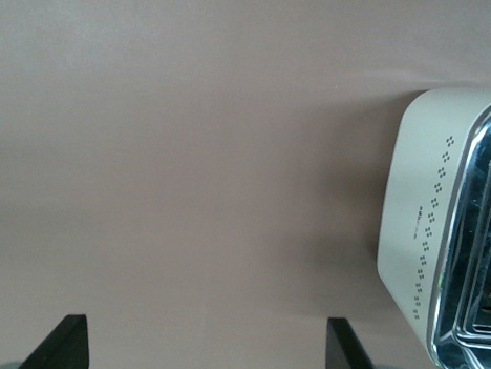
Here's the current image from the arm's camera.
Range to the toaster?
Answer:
That's 12.5 inches.
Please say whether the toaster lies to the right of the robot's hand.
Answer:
yep
